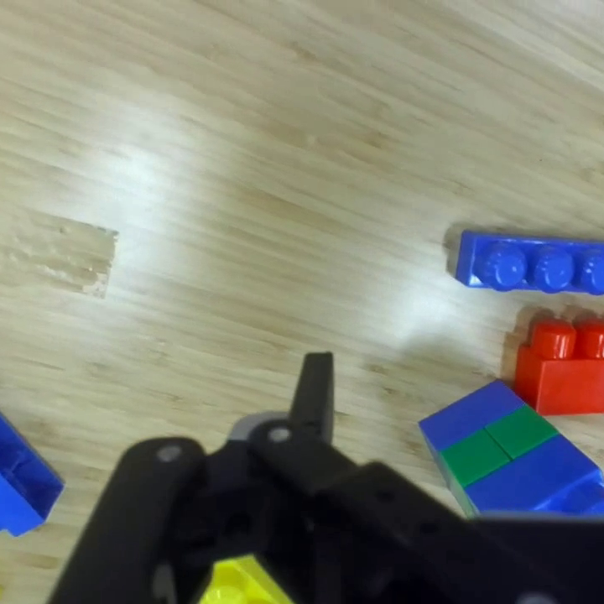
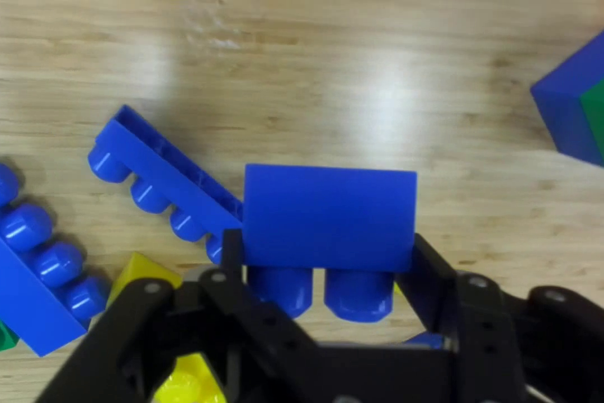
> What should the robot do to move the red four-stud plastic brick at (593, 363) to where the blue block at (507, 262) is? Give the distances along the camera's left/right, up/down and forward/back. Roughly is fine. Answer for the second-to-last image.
left: 6 centimeters, then up: 6 centimeters, then back: 5 centimeters
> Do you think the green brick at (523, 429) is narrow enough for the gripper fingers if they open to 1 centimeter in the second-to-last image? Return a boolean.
false
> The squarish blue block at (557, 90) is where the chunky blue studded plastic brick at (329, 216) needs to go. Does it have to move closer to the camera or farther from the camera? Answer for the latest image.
farther
